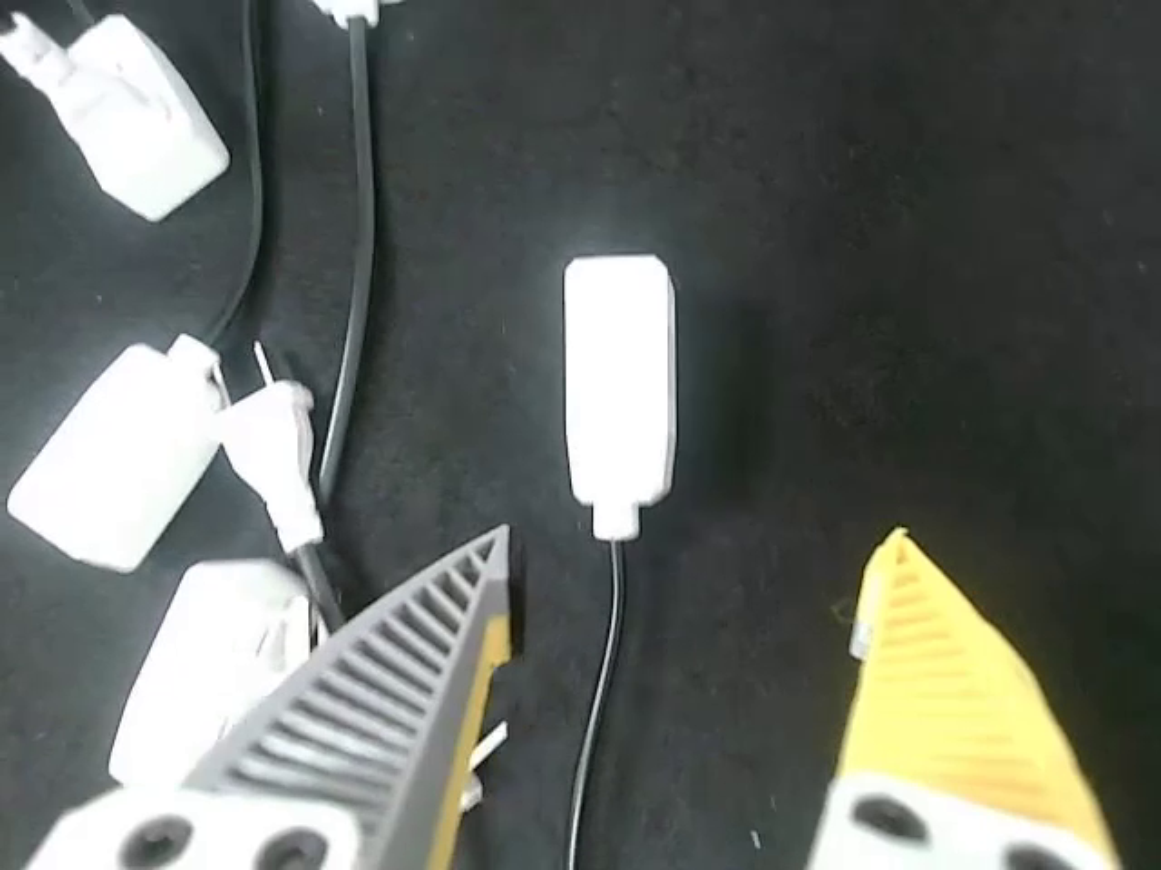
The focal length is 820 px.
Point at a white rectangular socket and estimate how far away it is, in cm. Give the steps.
Location: (617, 381)
Opposite edges: (620, 256), (620, 539)
Apparent size = 539 - 256 = 283 px
Actual size ~ 5.8 cm
Depth = focal length * actual size / apparent size = 820 * 5.8 / 283 = 16.8 cm
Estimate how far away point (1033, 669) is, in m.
0.166
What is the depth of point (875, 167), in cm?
19.2
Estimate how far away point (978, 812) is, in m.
0.073
